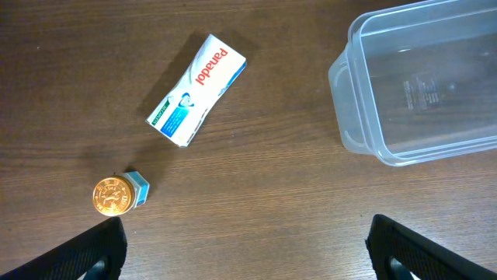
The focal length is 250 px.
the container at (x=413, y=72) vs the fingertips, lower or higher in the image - higher
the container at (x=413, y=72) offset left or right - 20 centimeters to the right
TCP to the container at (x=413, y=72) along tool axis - 25 centimeters
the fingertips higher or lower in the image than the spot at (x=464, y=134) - lower
